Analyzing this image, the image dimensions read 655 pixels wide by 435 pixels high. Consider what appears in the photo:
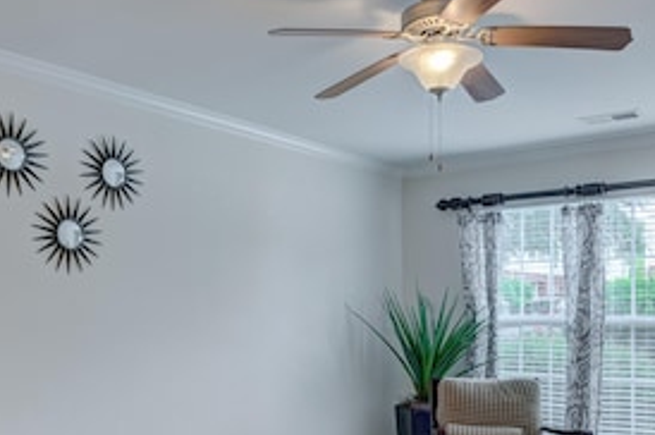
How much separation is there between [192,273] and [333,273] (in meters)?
1.38

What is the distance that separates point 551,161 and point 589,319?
1214mm

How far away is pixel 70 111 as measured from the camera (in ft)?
11.6

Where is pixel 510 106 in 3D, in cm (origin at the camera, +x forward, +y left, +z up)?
(410, -107, 62)

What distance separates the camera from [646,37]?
3.09 meters

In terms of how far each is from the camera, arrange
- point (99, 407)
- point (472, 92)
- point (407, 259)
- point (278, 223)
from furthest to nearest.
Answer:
point (407, 259), point (278, 223), point (99, 407), point (472, 92)

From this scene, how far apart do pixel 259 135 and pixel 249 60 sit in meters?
1.28

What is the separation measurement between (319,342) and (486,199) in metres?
1.72

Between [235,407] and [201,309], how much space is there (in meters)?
0.69

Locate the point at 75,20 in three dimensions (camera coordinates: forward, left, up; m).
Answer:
(2.87, 1.02, 0.77)

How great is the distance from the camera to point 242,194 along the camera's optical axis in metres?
4.44

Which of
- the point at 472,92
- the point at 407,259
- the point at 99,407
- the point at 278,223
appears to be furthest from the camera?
the point at 407,259

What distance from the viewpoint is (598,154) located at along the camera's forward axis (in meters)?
4.94

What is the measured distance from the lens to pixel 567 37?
233cm

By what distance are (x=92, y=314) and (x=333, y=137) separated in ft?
7.00

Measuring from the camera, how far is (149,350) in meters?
3.74

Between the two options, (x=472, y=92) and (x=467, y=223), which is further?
(x=467, y=223)

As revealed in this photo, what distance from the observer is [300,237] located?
15.9ft

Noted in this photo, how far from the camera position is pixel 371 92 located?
3797mm

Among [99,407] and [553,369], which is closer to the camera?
[99,407]

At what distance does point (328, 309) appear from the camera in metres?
5.03

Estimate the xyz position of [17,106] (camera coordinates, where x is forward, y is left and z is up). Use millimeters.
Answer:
(3308, 1468, 502)
